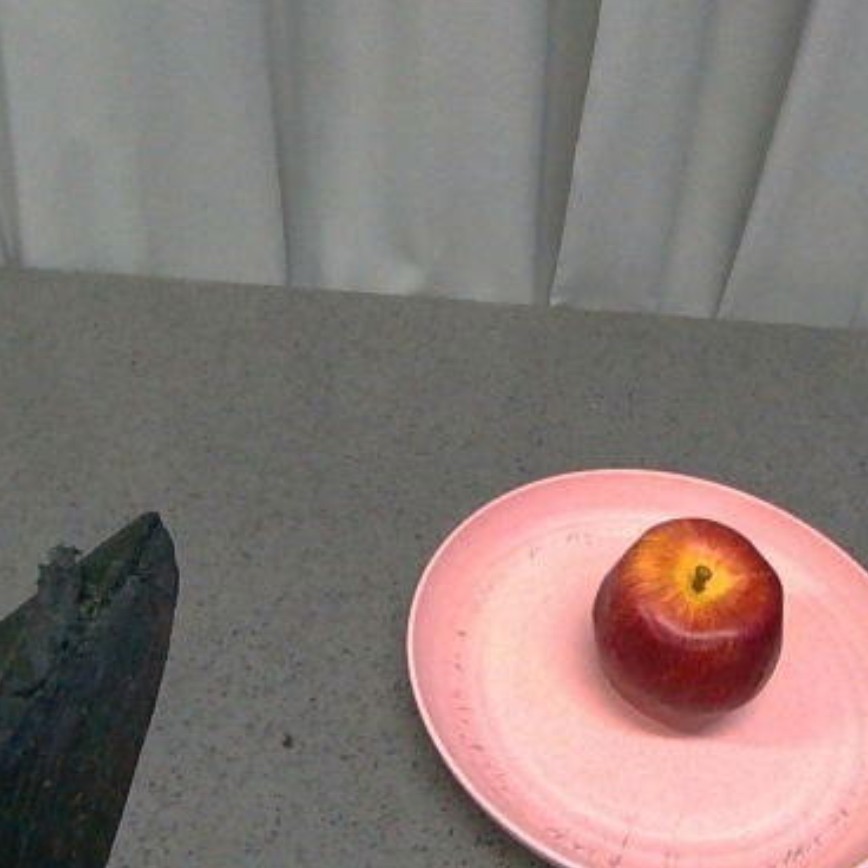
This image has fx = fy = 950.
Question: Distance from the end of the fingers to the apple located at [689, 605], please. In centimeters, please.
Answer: 29.0 centimeters

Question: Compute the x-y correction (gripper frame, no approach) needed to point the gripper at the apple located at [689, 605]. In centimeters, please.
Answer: 7.7 centimeters to the right; 19.8 centimeters down

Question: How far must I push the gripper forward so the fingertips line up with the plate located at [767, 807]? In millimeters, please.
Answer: 159 millimeters

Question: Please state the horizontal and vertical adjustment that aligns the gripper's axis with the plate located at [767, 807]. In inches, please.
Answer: 4.3 inches to the right; 10.7 inches down

